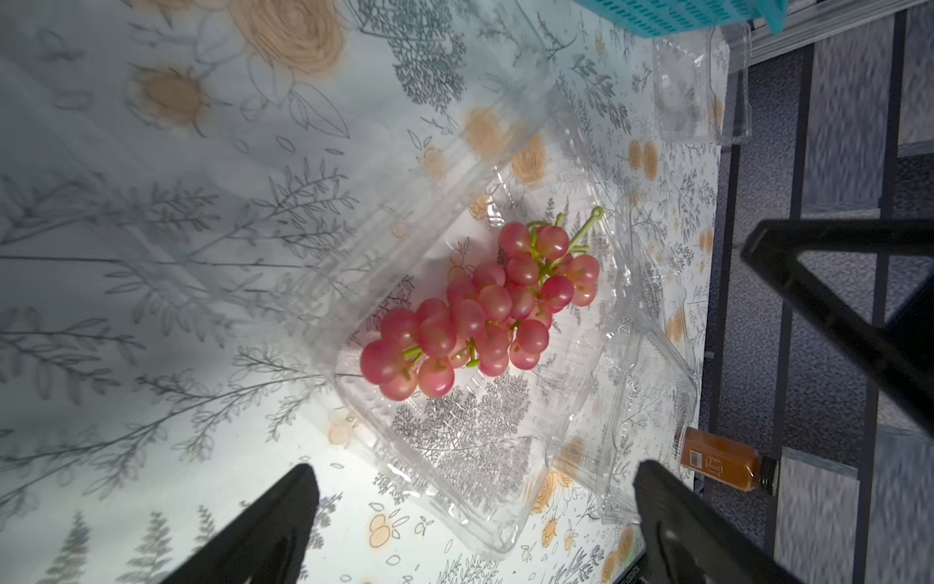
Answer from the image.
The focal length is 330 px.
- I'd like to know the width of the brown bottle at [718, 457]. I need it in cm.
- 5.2 cm
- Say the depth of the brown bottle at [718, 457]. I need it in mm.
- 438 mm
